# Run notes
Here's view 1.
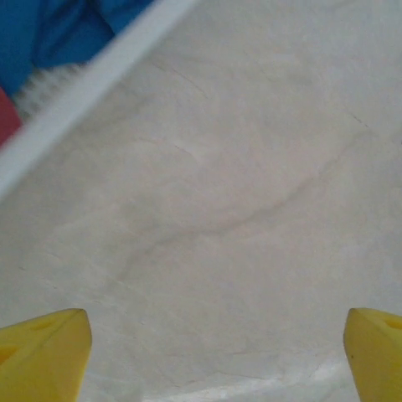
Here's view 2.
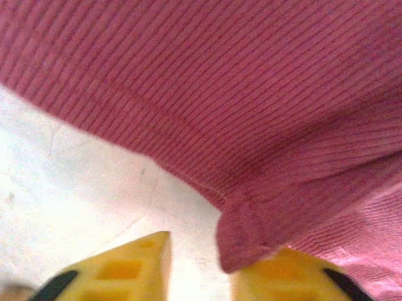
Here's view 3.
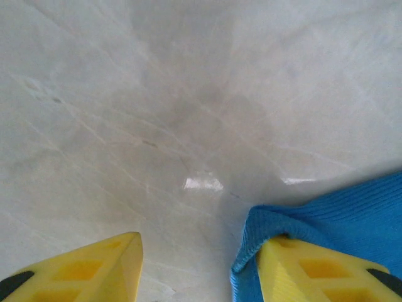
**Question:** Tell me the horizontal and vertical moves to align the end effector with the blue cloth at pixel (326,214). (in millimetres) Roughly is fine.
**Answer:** Translate 53 mm to the right and 5 mm up.

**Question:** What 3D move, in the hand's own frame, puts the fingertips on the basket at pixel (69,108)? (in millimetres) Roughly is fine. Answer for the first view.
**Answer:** Estimate: 69 mm to the left, 44 mm up and 90 mm forward.

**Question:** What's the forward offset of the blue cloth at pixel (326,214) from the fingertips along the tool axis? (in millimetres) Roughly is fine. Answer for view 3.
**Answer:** Around 12 mm to go.

